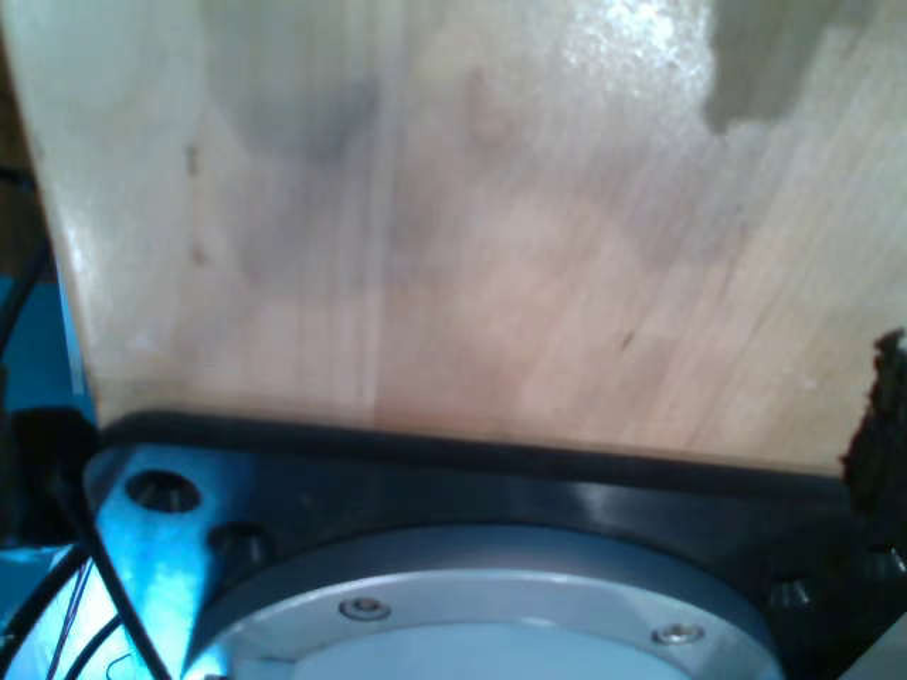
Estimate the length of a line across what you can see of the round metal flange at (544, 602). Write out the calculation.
Physical span ≈ 9.1 cm
Edges: (220, 602), (747, 602)
Span in the image = 747 − 220 = 527 px
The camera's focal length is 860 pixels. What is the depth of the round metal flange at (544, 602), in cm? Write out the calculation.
Distance from the camera = focal length × physical span ÷ span in the image = 860 × 9.1 ÷ 527 = 14.9 cm
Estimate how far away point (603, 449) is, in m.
0.137
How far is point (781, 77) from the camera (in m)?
0.093
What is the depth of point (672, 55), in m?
0.091
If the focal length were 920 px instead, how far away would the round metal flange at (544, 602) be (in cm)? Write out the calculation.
Distance from the camera = focal length × physical span ÷ span in the image = 920 × 9.1 ÷ 527 = 15.9 cm
